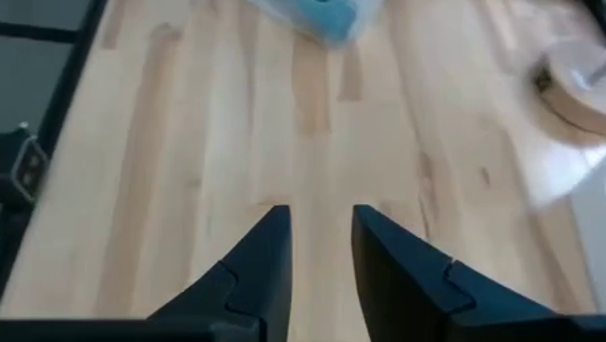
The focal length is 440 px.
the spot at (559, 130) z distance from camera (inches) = 21.6
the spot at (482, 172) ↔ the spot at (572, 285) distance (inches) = 5.5
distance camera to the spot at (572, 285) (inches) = 17.2
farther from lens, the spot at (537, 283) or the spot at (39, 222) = spot at (537, 283)
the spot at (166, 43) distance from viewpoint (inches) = 20.0
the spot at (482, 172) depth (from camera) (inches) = 19.4
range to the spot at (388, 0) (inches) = 24.8
